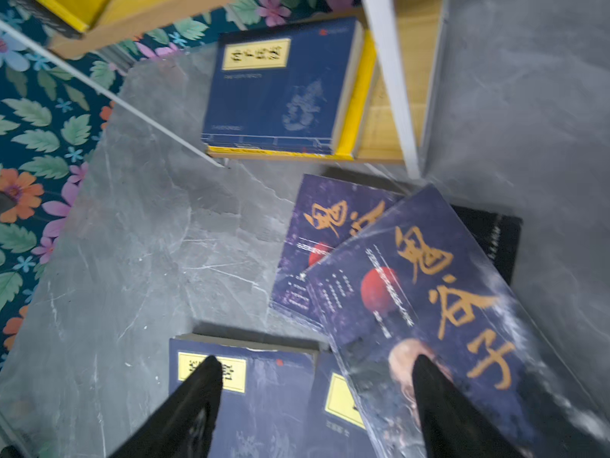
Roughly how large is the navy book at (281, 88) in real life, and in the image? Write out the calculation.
True size ≈ 13.5 cm
Endpoints: (277, 150), (286, 26)
Apparent size = √((286 − 277)² + (150 − 26)²) = 124 px
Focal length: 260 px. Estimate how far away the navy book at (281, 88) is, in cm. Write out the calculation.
Depth = focal length × true size ÷ apparent size = 260 × 13.5 ÷ 124 = 28.3 cm
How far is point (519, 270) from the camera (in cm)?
21.4
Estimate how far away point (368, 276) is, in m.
0.231
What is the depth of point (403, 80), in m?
0.153
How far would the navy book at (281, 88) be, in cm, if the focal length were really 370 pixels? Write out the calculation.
Depth = focal length × true size ÷ apparent size = 370 × 13.5 ÷ 124 = 40.3 cm
